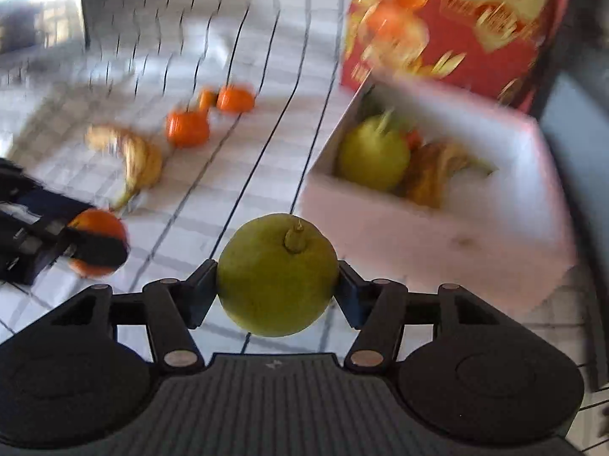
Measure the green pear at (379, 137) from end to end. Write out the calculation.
True size ≈ 6.2 cm
Endpoints: (364, 186), (388, 111)
Size in the image = √((388 − 364)² + (186 − 111)²) = 79 px
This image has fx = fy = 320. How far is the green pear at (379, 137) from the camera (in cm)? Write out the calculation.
Depth = focal length × true size ÷ size in the image = 320 × 6.2 ÷ 79 = 25.1 cm
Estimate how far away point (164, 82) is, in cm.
43.1
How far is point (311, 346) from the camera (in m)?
0.185
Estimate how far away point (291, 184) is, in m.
0.289
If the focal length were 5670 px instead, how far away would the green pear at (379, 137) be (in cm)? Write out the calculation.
Depth = focal length × true size ÷ size in the image = 5670 × 6.2 ÷ 79 = 445.0 cm
